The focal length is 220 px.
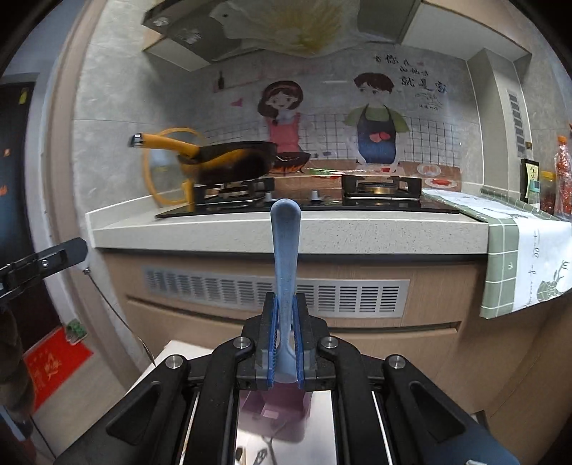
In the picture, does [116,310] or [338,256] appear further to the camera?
[116,310]

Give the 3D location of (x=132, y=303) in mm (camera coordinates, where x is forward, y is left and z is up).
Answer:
(534, 460, -183)

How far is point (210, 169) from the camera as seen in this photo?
52.5 cm

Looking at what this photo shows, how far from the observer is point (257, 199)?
1.888 ft

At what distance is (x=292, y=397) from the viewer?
296 mm

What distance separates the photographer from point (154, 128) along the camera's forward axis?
673mm

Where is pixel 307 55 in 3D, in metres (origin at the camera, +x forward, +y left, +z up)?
(0.670, -0.094, 0.784)

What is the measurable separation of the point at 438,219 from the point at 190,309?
0.524m

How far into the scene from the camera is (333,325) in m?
0.389

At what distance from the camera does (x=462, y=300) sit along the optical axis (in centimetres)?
31.4

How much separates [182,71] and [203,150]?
72.3 centimetres

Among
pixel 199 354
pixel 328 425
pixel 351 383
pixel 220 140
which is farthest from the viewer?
pixel 220 140

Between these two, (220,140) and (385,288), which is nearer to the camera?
(385,288)

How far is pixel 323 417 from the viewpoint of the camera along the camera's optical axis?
0.993ft

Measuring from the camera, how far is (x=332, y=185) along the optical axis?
835 millimetres

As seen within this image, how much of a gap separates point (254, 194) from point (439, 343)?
59.0cm

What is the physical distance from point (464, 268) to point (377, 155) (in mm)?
615

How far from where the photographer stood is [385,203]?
17.43 inches

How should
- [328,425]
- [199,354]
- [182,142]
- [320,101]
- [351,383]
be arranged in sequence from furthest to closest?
1. [320,101]
2. [199,354]
3. [182,142]
4. [328,425]
5. [351,383]

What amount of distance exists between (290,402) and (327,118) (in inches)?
35.75

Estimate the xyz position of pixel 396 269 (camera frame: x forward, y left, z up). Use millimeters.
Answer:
(331, -185, -43)

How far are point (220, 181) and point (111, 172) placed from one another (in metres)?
0.388

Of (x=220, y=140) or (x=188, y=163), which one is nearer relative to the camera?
(x=188, y=163)
